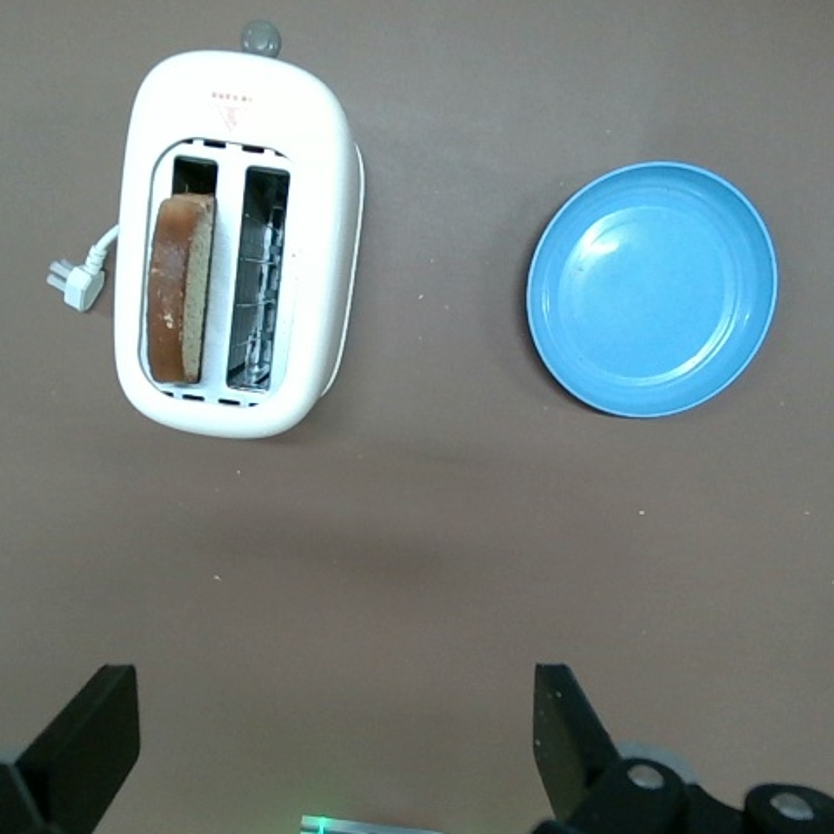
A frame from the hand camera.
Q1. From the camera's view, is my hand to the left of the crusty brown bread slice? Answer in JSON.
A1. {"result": false}

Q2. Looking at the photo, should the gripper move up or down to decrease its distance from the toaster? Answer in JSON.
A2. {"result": "up"}

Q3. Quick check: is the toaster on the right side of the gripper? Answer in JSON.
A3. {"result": false}

